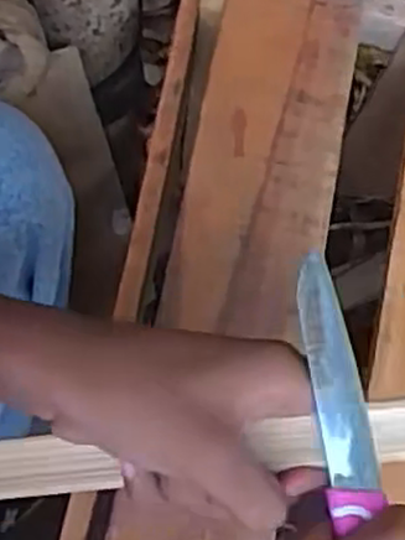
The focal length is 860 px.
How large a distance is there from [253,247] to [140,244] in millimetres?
69

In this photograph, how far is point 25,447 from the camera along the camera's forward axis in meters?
0.352

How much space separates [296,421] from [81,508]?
19.7 centimetres

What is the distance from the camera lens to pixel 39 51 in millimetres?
477

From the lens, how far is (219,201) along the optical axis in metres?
0.496

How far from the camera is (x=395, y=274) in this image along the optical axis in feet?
1.626

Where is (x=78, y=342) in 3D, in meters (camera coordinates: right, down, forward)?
(-0.046, 0.026, 0.321)

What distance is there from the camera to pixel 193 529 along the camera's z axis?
0.467 m

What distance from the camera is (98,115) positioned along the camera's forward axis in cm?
63.2

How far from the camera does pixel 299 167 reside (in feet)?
1.643

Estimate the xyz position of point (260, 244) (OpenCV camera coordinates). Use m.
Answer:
(0.034, -0.015, 0.497)

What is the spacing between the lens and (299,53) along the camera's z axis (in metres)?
0.512

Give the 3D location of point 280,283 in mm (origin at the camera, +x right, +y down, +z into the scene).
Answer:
(44, 7, 488)

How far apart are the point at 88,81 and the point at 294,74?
161mm

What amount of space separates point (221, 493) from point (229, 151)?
241 millimetres

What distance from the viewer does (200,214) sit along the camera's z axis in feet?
1.617

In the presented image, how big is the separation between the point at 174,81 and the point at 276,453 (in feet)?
0.885
